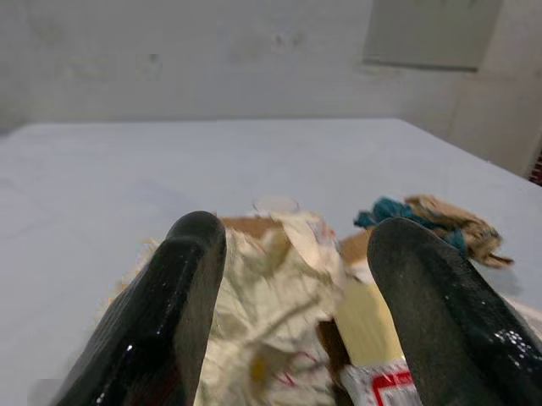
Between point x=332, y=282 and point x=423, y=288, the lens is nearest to point x=423, y=288.
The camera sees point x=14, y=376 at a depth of 18.1 cm.
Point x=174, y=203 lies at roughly 36.5 cm from the camera.
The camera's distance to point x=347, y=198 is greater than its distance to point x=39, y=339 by 19.3 cm.
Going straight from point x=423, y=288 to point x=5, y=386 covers 21.5 cm.
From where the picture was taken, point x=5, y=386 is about 17.6 cm away.
